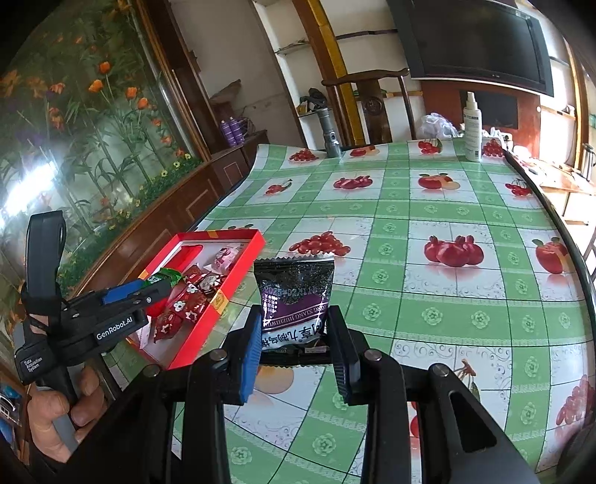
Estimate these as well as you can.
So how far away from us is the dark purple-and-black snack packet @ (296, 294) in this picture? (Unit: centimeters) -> 11.7
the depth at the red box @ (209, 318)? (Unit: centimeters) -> 27.8
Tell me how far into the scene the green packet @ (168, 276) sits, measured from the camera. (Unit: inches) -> 8.7
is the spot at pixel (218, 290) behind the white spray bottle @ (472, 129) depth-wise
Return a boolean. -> False
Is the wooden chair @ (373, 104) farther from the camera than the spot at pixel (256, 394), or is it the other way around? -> wooden chair @ (373, 104)
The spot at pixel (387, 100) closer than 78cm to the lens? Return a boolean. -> False
